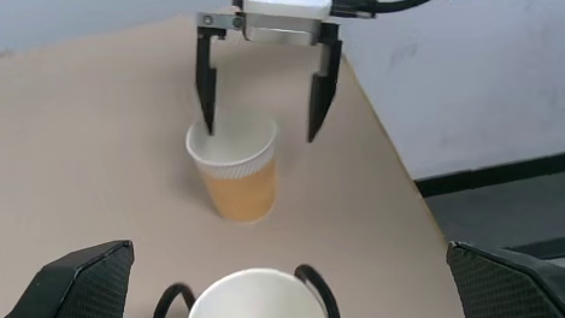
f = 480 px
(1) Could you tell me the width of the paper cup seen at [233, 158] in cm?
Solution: 6.4 cm
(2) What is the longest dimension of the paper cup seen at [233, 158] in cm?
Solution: 9.1 cm
